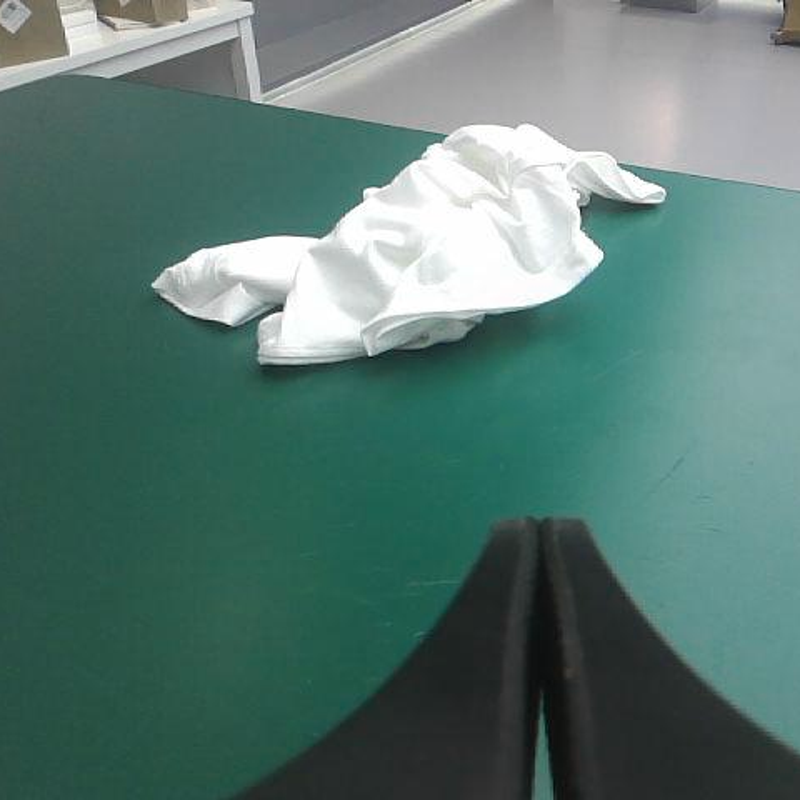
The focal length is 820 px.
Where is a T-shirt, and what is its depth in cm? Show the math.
Location: (430, 245)
Edge pixels: (384, 185), (456, 339)
Apparent span = √((456 − 384)² + (339 − 185)²) = 170 px
Real span ≈ 11.0 cm
Distance = focal length × real span / apparent span = 820 × 11.0 / 170 = 53.1 cm
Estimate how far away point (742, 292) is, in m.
0.574
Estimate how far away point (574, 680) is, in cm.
7.8
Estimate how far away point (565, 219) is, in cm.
51.5
